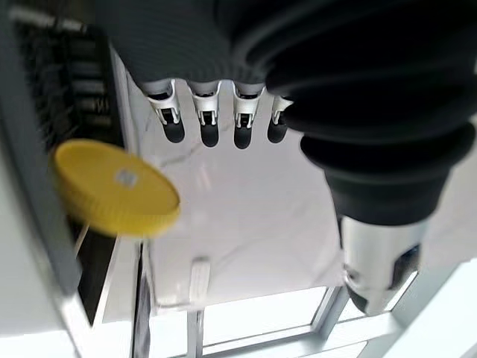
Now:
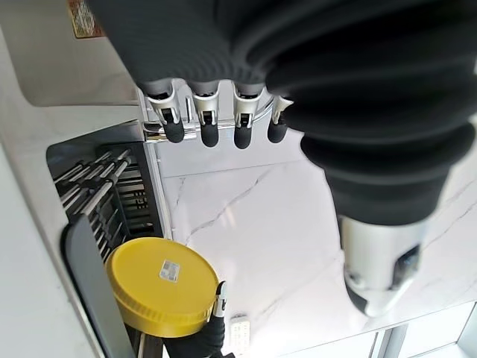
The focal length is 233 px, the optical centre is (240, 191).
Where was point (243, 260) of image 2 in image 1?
[211, 204]
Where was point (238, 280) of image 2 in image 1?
[204, 226]
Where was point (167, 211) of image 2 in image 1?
[133, 136]
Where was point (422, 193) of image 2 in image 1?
on the gripper
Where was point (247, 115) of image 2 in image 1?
on the gripper
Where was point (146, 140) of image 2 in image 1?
hidden
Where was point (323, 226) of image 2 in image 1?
[296, 180]
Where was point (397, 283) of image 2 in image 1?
on the gripper
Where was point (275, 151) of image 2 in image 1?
hidden
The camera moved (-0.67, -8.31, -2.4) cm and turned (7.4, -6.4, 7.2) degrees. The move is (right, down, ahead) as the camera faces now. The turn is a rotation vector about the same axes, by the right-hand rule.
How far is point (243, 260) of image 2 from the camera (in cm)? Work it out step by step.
In image 1: (211, 204)
Lens distortion: small
Corrected for the turn = (211, 204) rotated by (-7.4, 6.4, -7.2) degrees = (241, 236)
Parallax in y = 236 − 260 = -24 px
Pixels from centre = 236 − 191 = 45 px
Depth = (focal length × move down − pixels from centre × move ahead) ÷ parallax = (233 × (-8.31) − 45 × (-2.4)) ÷ (-24) = (-1936.23 − (-108)) ÷ (-24) = -1828.23 ÷ (-24) = 76.2 cm
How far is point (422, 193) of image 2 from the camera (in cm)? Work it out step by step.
In image 1: it moves with the camera, so can't triangulate
Depth ≈ 6.2 cm
